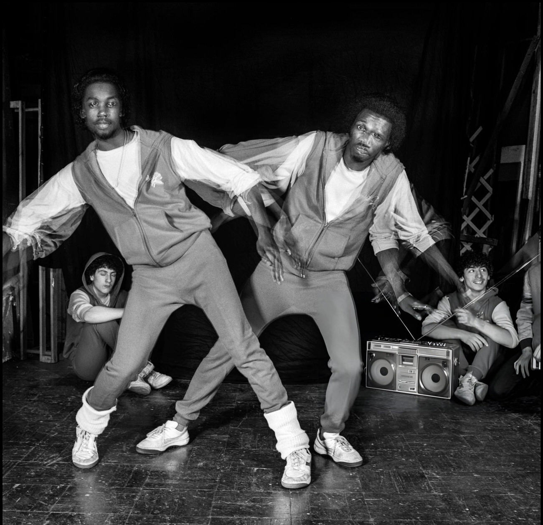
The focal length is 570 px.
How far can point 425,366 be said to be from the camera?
398 centimetres

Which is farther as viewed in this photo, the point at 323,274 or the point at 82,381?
the point at 82,381

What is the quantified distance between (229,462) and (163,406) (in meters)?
1.04

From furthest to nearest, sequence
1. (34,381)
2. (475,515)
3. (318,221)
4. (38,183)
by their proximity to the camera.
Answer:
(38,183), (34,381), (318,221), (475,515)

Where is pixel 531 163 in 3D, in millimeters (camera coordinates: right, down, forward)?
(1979, -753, 4359)

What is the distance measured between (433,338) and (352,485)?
185cm

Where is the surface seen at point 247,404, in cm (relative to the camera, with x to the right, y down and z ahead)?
(-15, 92, 372)

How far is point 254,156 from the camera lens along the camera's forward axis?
9.13ft

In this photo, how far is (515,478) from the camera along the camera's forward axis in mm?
2646

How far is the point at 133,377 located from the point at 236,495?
2.31 feet

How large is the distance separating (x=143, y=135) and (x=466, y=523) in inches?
84.3

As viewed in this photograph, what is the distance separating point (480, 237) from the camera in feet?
14.8

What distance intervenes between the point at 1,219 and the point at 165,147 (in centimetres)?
79

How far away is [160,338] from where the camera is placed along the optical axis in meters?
4.47

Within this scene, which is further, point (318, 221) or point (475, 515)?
point (318, 221)

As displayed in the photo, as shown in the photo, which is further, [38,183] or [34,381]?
[38,183]

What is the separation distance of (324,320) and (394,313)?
1993 mm

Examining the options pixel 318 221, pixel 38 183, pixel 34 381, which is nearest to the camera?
pixel 318 221

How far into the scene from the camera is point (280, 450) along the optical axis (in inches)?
103

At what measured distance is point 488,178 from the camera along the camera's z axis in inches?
182

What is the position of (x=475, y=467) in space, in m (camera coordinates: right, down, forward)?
(0.99, 0.99, 2.78)

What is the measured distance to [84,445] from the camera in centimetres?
272

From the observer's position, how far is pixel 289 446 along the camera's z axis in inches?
102
